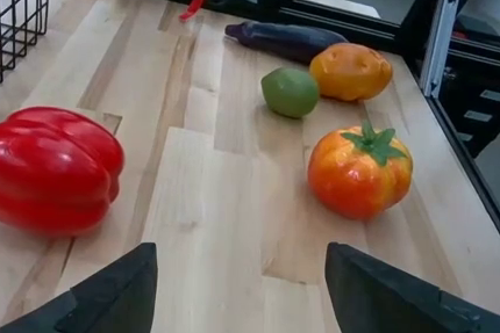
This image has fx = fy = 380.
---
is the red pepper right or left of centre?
left

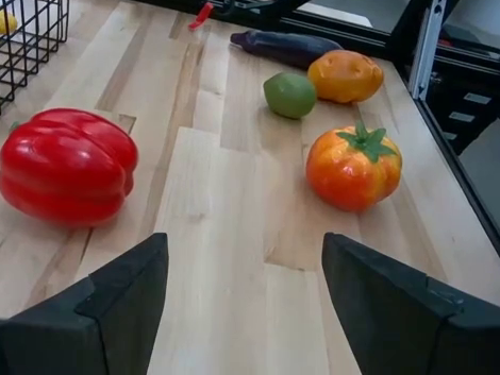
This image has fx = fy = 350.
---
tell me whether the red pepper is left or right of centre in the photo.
left

